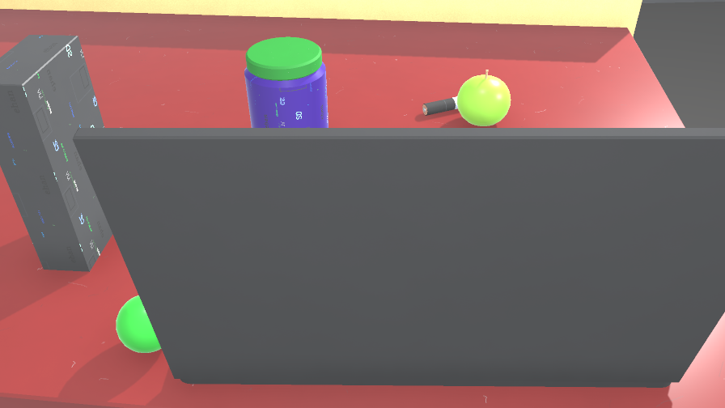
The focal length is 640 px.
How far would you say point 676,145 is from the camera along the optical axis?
29.5 cm

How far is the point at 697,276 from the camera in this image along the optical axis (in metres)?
0.36

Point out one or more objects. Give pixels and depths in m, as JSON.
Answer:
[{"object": "box", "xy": [48, 150], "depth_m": 0.479}, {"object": "battery", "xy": [440, 106], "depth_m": 0.757}, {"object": "laptop", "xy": [420, 251], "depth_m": 0.350}, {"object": "jar", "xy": [286, 84], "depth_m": 0.622}]

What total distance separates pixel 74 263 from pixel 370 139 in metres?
0.36

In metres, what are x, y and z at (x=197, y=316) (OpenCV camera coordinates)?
(-0.102, 0.070, 0.396)

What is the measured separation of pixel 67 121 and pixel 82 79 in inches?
1.66

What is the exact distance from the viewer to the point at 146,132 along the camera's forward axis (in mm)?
299

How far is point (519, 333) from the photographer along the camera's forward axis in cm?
40.3

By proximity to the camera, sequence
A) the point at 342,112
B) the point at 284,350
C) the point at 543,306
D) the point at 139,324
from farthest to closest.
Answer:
the point at 342,112 > the point at 139,324 > the point at 284,350 > the point at 543,306

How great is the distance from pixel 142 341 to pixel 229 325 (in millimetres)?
91

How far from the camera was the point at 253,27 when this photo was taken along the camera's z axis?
991 mm

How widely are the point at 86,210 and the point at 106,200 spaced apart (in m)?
0.24

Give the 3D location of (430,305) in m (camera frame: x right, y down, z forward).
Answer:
(0.040, 0.061, 0.384)

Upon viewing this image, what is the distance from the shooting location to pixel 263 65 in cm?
61.7

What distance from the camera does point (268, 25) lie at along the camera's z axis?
99.6 centimetres

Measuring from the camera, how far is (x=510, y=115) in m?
0.76

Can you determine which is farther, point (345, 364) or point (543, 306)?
point (345, 364)

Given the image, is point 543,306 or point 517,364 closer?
point 543,306
